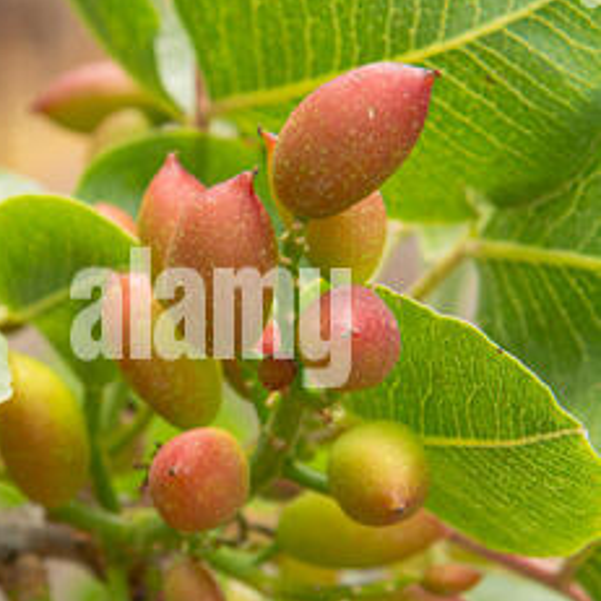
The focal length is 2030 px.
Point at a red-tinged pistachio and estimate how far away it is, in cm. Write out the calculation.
Pixel: (222, 256)
Edges: (225, 183), (230, 355)
Apparent size = sqrt((230 - 225)^2 + (355 - 183)^2) = 172 px
Physical size ≈ 2.1 cm
Distance = focal length * physical size / apparent size = 2030 * 2.1 / 172 = 24.8 cm
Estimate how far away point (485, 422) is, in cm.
26.1
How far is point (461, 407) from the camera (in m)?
0.263
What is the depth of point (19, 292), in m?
0.304
